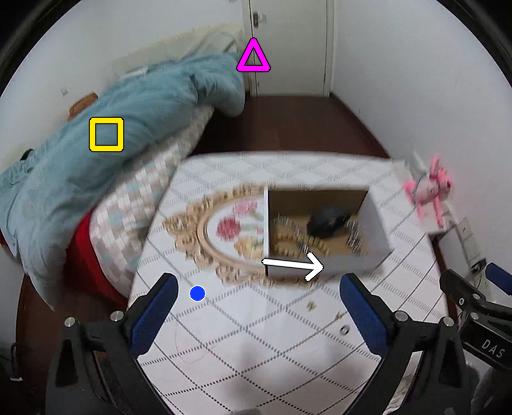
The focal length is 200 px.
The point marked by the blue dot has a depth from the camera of 0.27 metres.
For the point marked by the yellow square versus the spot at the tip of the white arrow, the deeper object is the point marked by the yellow square.
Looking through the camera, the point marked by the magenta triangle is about 1.55 metres away.
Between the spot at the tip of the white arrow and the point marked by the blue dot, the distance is 0.18 metres.
